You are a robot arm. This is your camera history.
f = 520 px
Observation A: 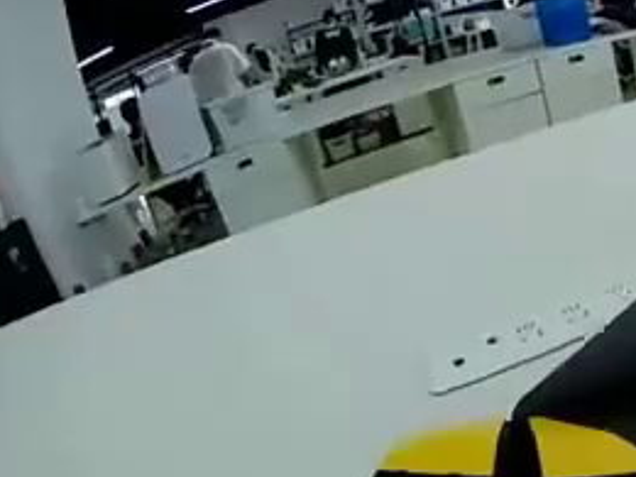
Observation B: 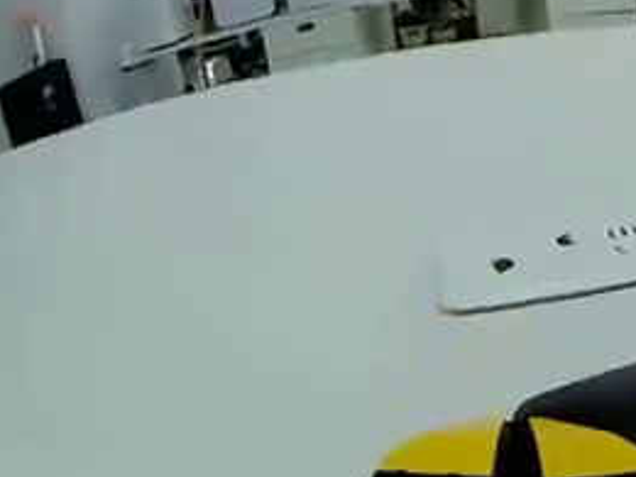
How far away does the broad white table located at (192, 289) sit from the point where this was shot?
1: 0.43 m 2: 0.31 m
2
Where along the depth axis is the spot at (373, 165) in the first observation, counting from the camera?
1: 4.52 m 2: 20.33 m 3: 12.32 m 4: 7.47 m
1
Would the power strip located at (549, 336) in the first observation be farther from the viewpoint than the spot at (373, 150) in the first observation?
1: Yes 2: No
2
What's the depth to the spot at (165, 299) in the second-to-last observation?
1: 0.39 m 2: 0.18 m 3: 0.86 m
3
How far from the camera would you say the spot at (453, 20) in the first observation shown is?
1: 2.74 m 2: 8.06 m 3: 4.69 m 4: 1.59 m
3
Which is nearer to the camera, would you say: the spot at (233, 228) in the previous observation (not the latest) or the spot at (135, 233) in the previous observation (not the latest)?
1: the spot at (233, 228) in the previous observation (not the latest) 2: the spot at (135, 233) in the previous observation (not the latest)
1
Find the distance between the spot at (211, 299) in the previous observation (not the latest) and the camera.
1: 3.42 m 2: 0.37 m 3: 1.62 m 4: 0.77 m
4
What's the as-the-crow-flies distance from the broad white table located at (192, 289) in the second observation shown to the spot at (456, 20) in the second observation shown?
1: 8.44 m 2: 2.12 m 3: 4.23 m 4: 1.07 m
3
